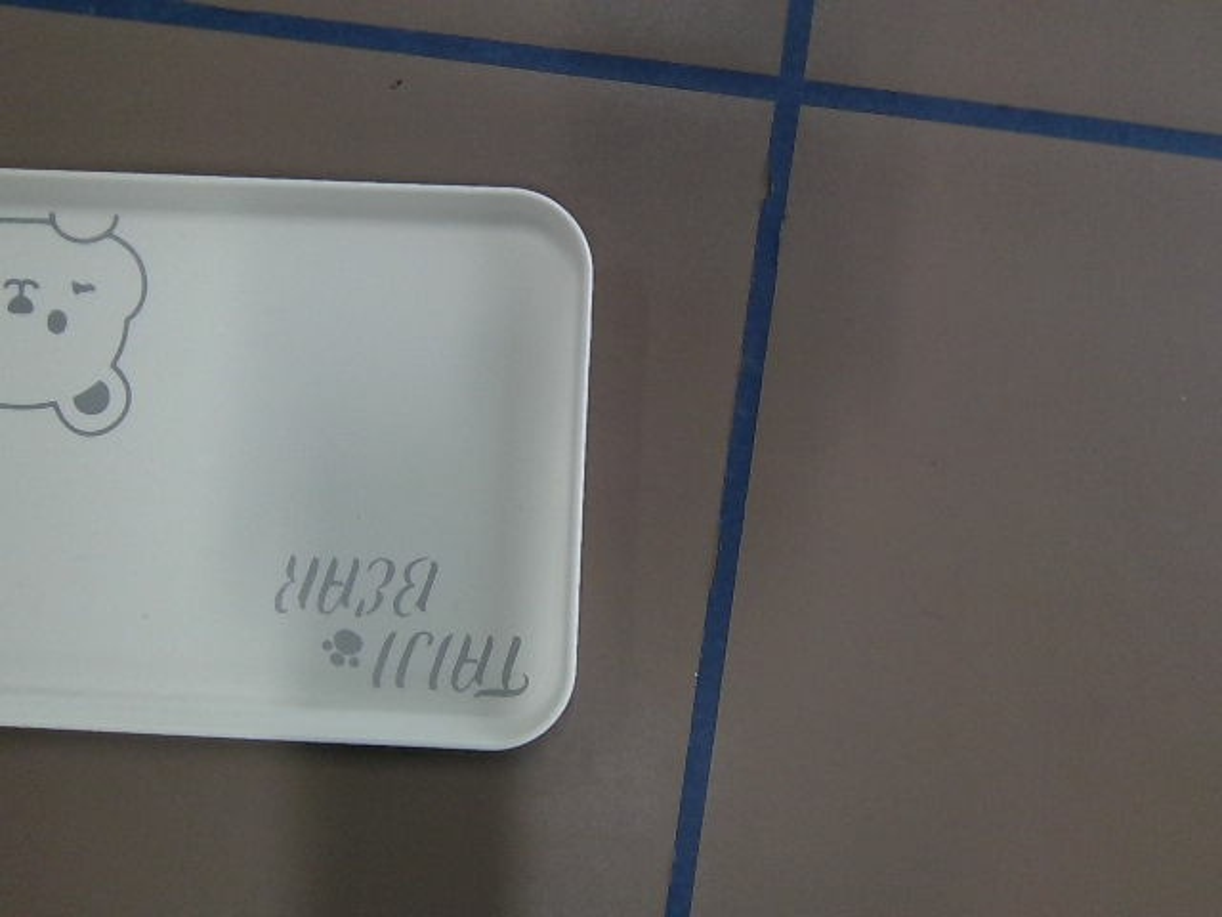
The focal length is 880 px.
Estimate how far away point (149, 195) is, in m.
0.36
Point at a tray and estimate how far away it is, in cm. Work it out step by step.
Pixel: (294, 400)
Edges: (276, 739), (297, 181)
Size in pixels = sqrt((297 - 276)^2 + (739 - 181)^2) = 558 px
Real size ≈ 22.6 cm
Distance from the camera = focal length * real size / size in pixels = 880 * 22.6 / 558 = 35.6 cm
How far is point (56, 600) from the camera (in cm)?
36.2
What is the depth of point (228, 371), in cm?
36.1
